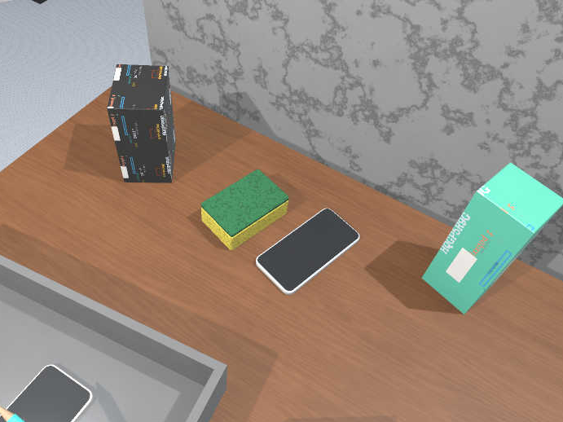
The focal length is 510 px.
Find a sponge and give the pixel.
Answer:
(244, 208)

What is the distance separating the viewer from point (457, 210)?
0.829 meters

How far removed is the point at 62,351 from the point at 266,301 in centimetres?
25.4

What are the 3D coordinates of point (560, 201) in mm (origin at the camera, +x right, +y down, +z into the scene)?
(301, -10, 558)

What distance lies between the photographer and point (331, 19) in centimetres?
71.1

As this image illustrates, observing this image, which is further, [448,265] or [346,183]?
[346,183]

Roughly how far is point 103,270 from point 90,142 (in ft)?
0.783

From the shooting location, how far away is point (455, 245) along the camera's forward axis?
2.048 feet

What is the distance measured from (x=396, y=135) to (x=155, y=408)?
1.686 feet

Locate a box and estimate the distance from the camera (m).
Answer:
(142, 122), 0.667 m

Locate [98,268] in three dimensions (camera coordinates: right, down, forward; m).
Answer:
(-0.241, 0.076, 0.669)

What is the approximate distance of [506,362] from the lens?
0.645 metres

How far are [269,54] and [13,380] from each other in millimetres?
576

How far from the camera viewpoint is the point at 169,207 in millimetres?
740

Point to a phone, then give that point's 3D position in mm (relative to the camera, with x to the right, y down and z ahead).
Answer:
(307, 251), at (36, 56, 707)

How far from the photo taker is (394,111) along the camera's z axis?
76.1 centimetres

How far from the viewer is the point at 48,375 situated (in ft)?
1.865

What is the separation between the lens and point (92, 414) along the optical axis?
0.556 metres
